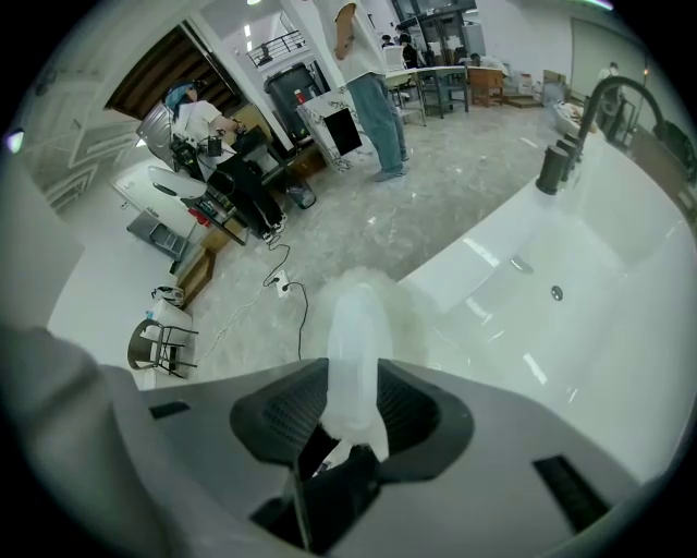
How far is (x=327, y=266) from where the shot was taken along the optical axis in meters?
1.068

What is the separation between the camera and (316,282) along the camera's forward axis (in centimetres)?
103.7

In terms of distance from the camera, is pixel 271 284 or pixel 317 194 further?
pixel 317 194

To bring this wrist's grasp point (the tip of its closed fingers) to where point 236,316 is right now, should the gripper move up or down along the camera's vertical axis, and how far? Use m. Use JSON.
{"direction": "down", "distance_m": 0.253}

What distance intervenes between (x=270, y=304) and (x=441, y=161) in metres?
1.823

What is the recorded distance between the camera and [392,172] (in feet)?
3.970

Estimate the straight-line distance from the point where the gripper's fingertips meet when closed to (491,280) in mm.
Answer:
212

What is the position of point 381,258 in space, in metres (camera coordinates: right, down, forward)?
(0.170, -0.125, 0.934)

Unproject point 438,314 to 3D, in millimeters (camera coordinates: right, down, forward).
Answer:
(107, 42, 189)

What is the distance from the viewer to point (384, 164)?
3.821 ft

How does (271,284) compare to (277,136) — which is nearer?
(271,284)

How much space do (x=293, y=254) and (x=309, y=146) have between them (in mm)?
1622

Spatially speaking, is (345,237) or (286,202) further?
(286,202)

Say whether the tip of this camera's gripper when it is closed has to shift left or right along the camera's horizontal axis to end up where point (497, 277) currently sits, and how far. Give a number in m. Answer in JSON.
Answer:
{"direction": "right", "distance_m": 0.201}

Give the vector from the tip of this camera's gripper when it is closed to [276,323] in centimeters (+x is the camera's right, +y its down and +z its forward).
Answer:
(-49.8, 22.9, 91.1)

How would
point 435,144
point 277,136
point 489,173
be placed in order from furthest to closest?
point 277,136 → point 435,144 → point 489,173

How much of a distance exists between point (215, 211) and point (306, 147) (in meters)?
1.412

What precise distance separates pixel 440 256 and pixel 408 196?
42.42 inches

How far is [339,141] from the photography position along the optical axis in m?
1.368

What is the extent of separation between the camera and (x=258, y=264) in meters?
1.418

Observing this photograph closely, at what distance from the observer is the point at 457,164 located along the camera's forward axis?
1067 millimetres

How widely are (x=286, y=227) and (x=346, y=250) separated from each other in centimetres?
81.5

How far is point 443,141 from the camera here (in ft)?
4.259

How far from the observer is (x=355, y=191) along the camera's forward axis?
135.2 centimetres

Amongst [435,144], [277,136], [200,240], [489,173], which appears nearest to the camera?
[489,173]

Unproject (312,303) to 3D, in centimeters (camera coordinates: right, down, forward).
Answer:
(-24.4, 13.9, 97.8)

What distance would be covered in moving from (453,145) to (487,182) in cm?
72.0
